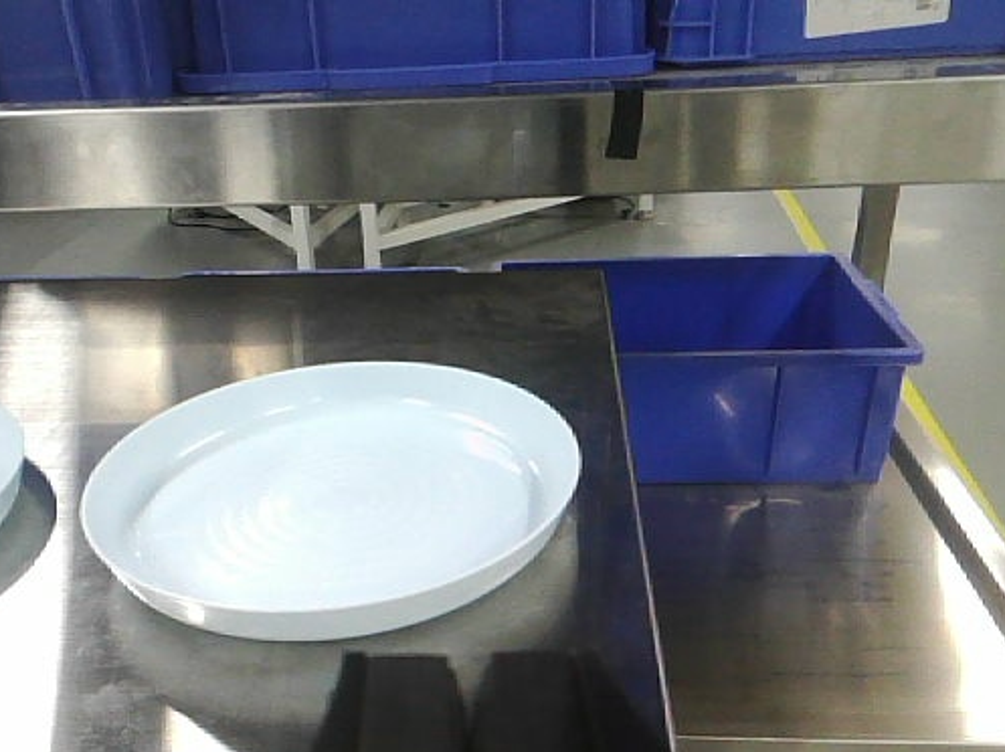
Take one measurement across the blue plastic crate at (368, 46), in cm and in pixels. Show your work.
Actual span ≈ 32.7 cm
Opposite edges: (195, 46), (644, 46)
Span in pixels = 644 - 195 = 449 px
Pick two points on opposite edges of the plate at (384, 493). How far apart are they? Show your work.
Actual span ≈ 17.6 cm
Opposite edges: (88, 536), (578, 466)
Span in pixels = √((578 - 88)² + (536 - 466)²) = 495 px
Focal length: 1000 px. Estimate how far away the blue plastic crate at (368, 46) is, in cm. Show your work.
Depth = focal length × actual span / span in pixels = 1000 × 32.7 / 449 = 72.8 cm
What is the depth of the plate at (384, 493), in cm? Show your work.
Depth = focal length × actual span / span in pixels = 1000 × 17.6 / 495 = 35.6 cm
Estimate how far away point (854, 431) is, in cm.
114.0
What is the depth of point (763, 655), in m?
0.93
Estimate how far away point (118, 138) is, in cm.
59.8
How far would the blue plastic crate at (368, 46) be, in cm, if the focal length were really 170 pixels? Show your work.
Depth = focal length × actual span / span in pixels = 170 × 32.7 / 449 = 12.4 cm
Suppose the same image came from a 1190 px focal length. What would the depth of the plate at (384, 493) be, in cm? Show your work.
Depth = focal length × actual span / span in pixels = 1190 × 17.6 / 495 = 42.3 cm
